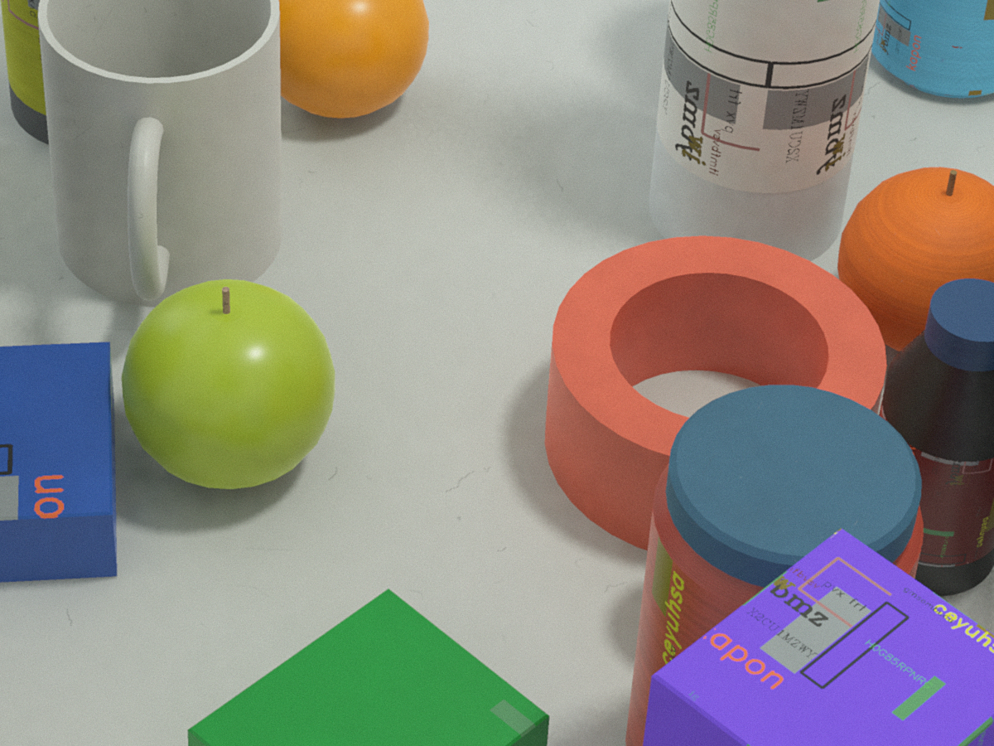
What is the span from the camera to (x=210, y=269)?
103.3 centimetres

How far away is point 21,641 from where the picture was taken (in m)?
0.920

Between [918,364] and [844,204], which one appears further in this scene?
[844,204]

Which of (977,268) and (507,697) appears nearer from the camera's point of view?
(507,697)

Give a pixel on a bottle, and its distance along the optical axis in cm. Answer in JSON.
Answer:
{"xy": [950, 433], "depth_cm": 90.0}

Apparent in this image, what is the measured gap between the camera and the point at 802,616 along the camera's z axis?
68.1 cm

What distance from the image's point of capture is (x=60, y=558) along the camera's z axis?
93.3cm

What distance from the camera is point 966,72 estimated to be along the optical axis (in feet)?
3.729

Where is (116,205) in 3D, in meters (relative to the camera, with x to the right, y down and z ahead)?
(-0.137, -0.060, 1.009)

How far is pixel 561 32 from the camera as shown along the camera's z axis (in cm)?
117.4

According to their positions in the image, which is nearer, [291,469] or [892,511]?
[892,511]

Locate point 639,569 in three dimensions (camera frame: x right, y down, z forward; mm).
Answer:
(49, 67, 955)

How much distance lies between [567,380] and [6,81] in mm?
312

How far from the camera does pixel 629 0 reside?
3.912 feet

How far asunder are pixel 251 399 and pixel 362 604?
79 millimetres

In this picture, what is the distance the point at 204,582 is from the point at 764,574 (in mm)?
235

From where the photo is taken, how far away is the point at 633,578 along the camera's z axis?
0.952 m

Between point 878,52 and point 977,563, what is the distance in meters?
0.288
